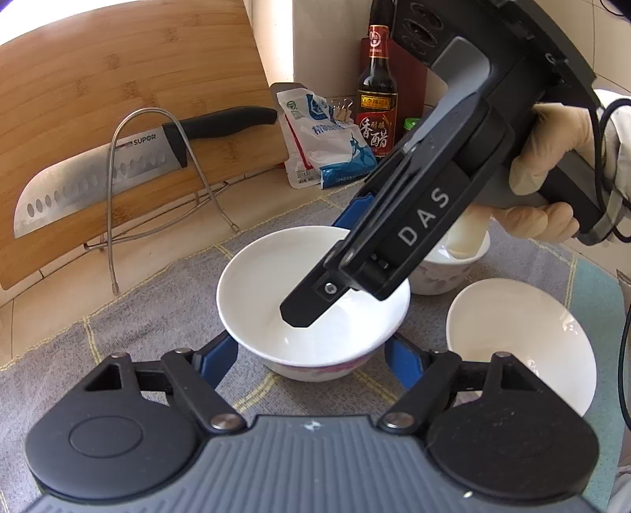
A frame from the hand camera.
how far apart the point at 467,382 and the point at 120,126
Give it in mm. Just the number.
287
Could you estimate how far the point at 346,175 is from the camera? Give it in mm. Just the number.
404
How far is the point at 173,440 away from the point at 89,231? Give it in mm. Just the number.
245
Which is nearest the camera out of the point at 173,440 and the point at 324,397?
point at 173,440
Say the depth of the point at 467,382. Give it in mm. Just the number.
86
